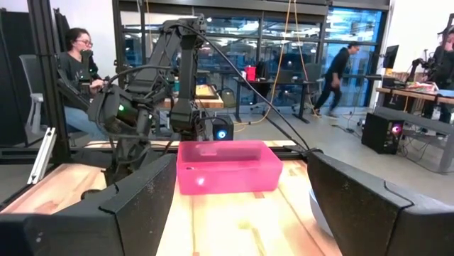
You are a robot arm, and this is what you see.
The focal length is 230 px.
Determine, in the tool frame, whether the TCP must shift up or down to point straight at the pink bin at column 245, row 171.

down

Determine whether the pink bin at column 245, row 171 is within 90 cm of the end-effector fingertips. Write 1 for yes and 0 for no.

1

